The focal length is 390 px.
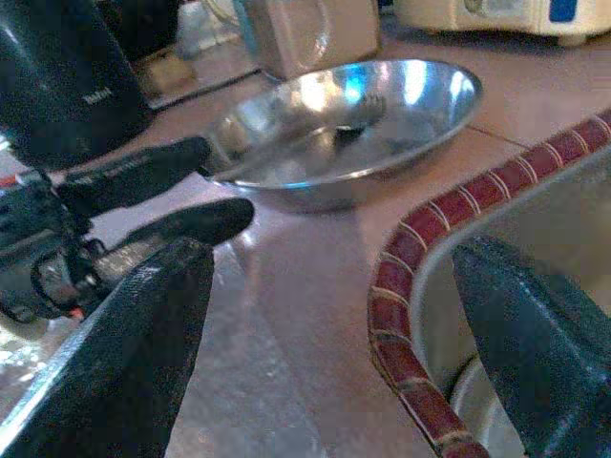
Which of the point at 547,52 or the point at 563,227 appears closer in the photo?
the point at 563,227

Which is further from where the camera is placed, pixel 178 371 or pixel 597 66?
pixel 597 66

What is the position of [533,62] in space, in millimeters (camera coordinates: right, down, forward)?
(175, -125, 290)

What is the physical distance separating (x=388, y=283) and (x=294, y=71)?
0.924 feet

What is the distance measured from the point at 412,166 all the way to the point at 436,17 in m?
0.248

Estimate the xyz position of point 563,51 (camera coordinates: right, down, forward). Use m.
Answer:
(0.199, -0.134, 0.291)

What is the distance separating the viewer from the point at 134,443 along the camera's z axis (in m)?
0.061

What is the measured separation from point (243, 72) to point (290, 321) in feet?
1.519

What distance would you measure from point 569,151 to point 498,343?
0.176 metres

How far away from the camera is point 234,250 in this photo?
0.204 meters

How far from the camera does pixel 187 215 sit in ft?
0.564

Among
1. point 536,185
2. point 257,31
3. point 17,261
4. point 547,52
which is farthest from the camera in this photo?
point 257,31

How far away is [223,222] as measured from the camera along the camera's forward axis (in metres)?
0.175

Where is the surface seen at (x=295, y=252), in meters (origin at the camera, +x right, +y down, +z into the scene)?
(-0.005, 0.014, 0.190)

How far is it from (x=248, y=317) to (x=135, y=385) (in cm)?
10.4

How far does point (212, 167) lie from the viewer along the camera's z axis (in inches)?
9.10

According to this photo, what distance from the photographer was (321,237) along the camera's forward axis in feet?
0.635

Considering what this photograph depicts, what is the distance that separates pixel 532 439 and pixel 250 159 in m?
0.237

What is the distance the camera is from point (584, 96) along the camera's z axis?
0.236 meters

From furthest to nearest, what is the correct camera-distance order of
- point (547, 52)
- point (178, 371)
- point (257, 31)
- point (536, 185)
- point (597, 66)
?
point (257, 31), point (547, 52), point (597, 66), point (536, 185), point (178, 371)

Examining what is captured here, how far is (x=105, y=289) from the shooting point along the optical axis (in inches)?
6.30

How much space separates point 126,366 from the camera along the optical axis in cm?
5.8

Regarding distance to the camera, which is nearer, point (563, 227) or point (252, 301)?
point (252, 301)
